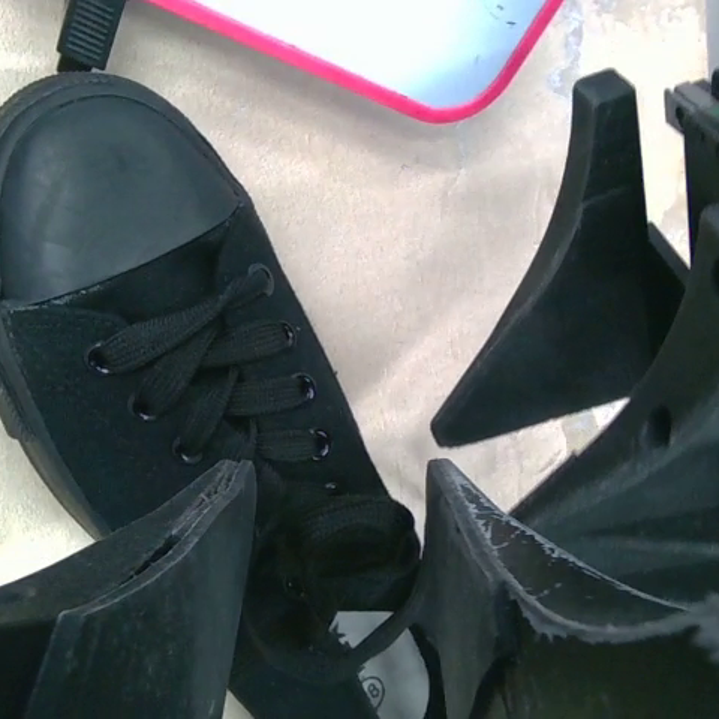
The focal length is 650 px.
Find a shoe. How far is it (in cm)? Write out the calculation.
Pixel: (153, 360)
Edge pixels: (44, 477), (317, 339)
Apparent span = sqrt((317 - 44)^2 + (477 - 339)^2) = 306 px
Physical span: about 8.4 cm
Distance = focal length * physical span / apparent span = 650 * 8.4 / 306 = 17.8 cm
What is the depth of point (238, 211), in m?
0.183
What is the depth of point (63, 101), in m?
0.158
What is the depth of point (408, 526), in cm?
19.5
